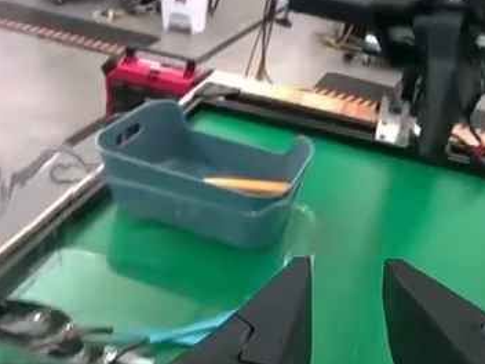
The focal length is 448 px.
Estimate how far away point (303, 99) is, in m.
0.78
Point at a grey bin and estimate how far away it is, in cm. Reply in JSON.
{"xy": [208, 188], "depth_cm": 40.2}
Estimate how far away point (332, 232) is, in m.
0.50
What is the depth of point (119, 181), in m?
0.43
